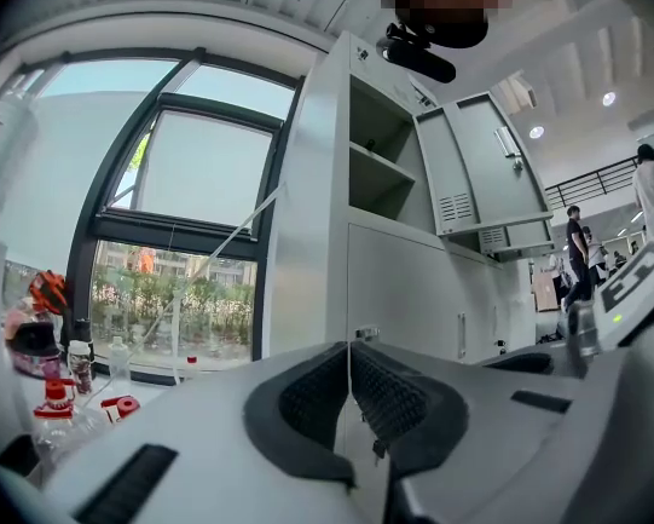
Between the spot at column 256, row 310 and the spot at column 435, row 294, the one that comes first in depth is the spot at column 435, row 294.
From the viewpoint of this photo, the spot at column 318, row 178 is 12.0 inches away.
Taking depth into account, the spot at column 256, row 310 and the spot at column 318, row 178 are 27.5 inches apart.
